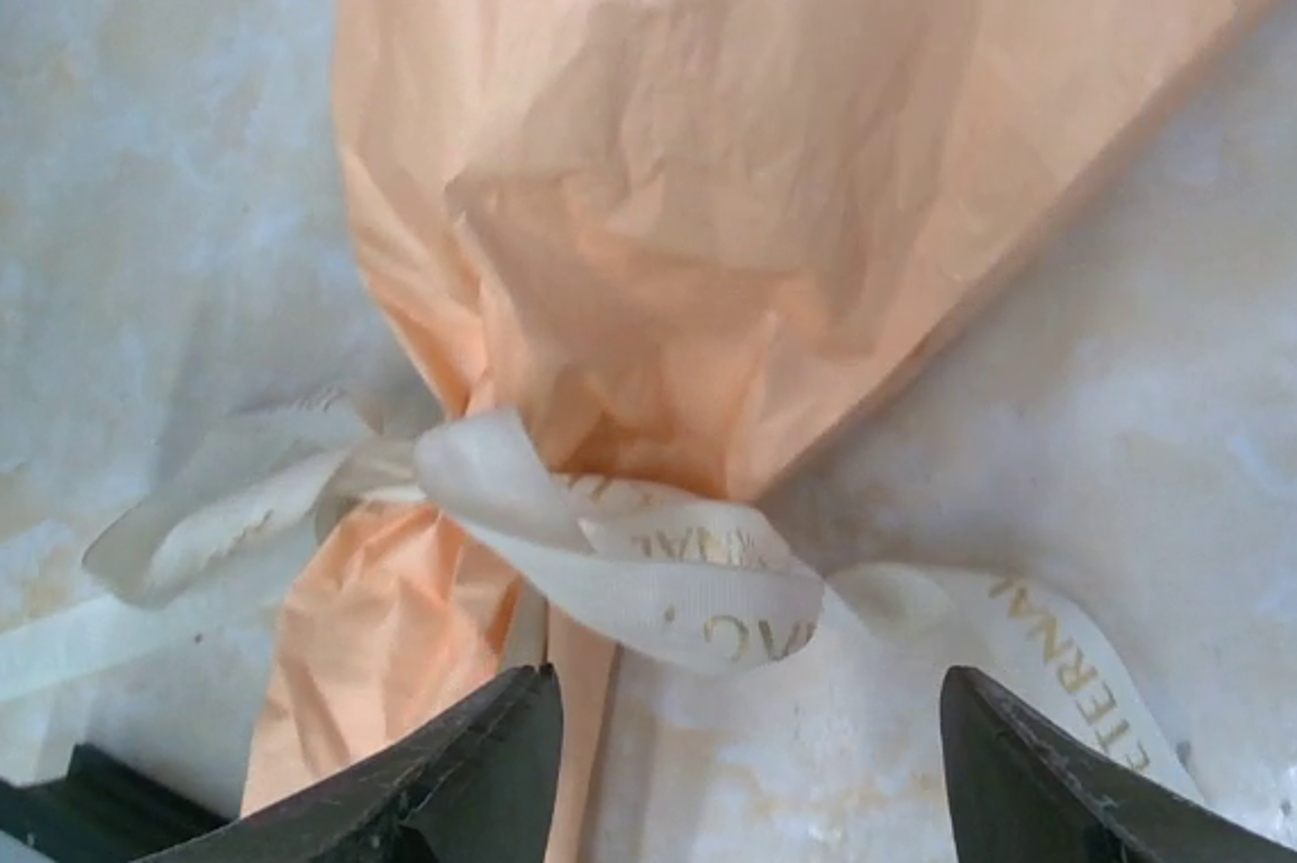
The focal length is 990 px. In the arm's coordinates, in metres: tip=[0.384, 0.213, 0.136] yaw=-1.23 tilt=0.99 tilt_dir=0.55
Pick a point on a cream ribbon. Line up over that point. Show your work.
Cream ribbon: pixel (664, 566)
Where the gripper would land: (879, 666)
Error right in the image ≈ -0.033 m
Error up in the image ≈ 0.022 m
Image right, in the arm's axes = (cos(yaw), sin(yaw)) = (cos(-1.23), sin(-1.23)) = (0.334, -0.942)
Image up, in the arm's axes = (-sin(yaw), cos(yaw)) = (0.942, 0.334)
Move = error right * image right + error up * image up = -0.033 * (0.334, -0.942) + 0.022 * (0.942, 0.334) = (0.010, 0.038) m
Goal = tip + move = (0.384, 0.213) + (0.010, 0.038) = (0.394, 0.251) m
Distance to move = sqrt(0.010^2 + 0.038^2) = 0.039 m
Lined up before the move (within 0.02 m)? 0.039 >= 0.02, so no
